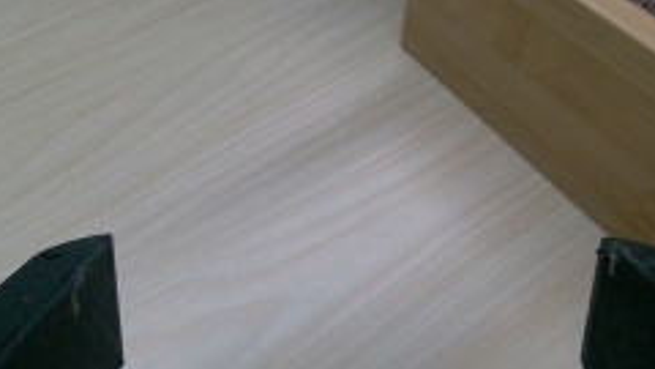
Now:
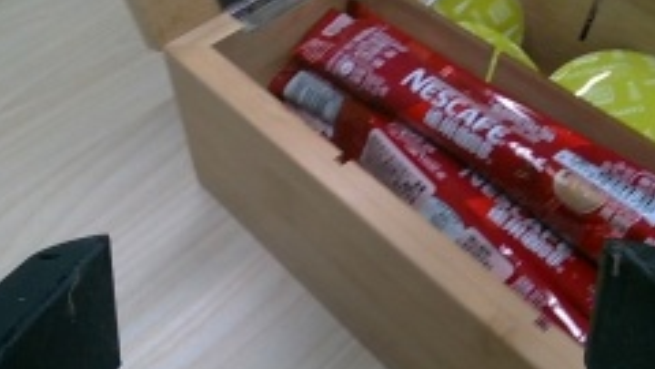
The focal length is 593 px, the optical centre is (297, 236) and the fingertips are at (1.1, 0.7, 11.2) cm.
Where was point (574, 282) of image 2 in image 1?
out of view
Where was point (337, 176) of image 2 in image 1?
out of view
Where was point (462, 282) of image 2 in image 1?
out of view
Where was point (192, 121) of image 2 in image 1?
out of view
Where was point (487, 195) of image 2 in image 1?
out of view
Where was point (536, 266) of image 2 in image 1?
out of view
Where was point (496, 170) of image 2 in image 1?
out of view
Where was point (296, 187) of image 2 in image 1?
[540, 12]
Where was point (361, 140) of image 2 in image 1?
out of view
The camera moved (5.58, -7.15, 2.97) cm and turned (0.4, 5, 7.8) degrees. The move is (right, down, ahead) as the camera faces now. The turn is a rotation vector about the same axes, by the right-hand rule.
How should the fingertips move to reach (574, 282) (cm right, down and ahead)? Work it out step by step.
Match in image 1: out of view, so can't triangulate
Depth by eye ≈ 15.6 cm
Right of the camera = (x − centre x) × depth / focal length = (574 − 297) × 15.6 / 593 = 7.3 cm
Down from the camera = (y − centre y) × depth / focal length = (282 − 236) × 15.6 / 593 = 1.2 cm
Offset = (right, down, depth) − fingertips = (7.3, 1.2, 15.6) − (1.1, 0.7, 11.2) = (6.2, 0.5, 4.4) cm
If I closed now, would that point be between the fingertips? no
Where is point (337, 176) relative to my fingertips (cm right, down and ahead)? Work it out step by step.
Match in image 1: out of view, so can't triangulate
Depth by eye ≈ 16.8 cm
Right of the camera = (x − centre x) × depth / focal length = (337 − 297) × 16.8 / 593 = 1.1 cm
Down from the camera = (y − centre y) × depth / focal length = (176 − 236) × 16.8 / 593 = -1.7 cm
Offset = (right, down, depth) − fingertips = (1.1, -1.7, 16.8) − (1.1, 0.7, 11.2) = (0.0, -2.4, 5.6) cm
If I closed now, would that point be between the fingertips? no
